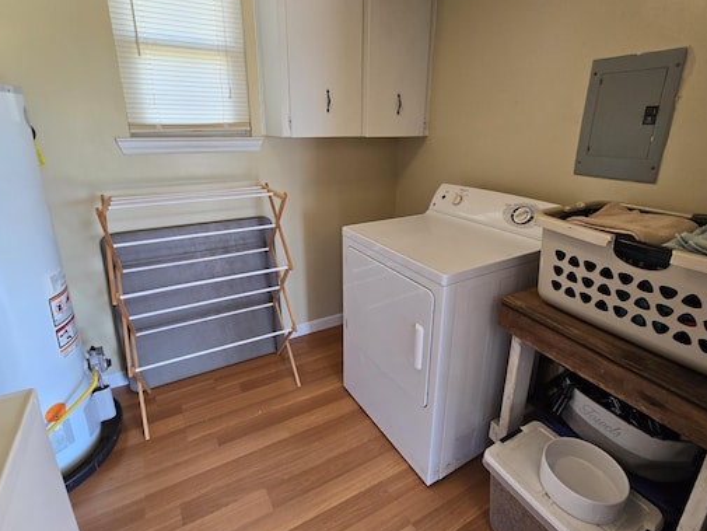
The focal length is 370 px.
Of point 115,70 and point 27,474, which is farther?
point 115,70

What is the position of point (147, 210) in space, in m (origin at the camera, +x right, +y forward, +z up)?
(-1.09, 1.97, 0.30)

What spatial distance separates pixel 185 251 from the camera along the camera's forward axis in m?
2.08

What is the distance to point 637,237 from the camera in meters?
0.98

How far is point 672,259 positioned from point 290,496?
1546 millimetres

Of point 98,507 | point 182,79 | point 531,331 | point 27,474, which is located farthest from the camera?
point 182,79

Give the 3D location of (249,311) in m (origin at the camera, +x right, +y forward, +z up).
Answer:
(-0.64, 2.32, -0.28)

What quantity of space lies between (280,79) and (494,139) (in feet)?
3.73

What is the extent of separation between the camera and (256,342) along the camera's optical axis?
2380 millimetres

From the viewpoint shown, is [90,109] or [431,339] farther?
[90,109]

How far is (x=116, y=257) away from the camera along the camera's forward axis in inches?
70.0

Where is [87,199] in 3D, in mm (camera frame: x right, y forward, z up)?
(-1300, 1810, 328)

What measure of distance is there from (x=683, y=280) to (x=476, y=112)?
1378 millimetres

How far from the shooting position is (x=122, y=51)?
171 centimetres

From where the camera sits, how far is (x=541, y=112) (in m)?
1.64

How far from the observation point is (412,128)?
2237mm

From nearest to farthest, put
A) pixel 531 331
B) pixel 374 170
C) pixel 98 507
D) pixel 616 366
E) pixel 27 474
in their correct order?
pixel 27 474, pixel 616 366, pixel 531 331, pixel 98 507, pixel 374 170

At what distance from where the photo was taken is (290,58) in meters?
1.77

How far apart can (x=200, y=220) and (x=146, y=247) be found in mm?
313

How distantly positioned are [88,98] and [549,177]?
2.16 meters

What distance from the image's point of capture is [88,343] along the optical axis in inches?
79.5

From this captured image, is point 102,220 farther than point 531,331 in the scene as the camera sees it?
Yes

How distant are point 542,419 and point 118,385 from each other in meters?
2.20
